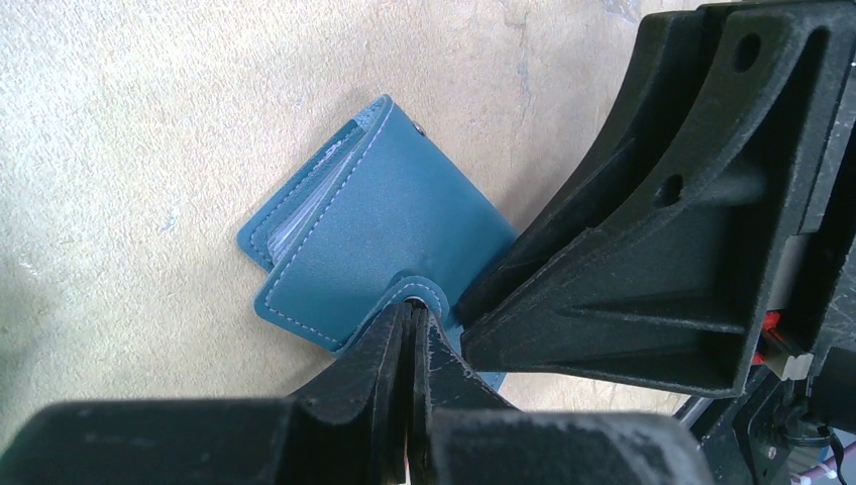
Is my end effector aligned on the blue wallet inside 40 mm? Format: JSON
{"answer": true}
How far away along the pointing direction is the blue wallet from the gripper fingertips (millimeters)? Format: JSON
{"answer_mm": 20}
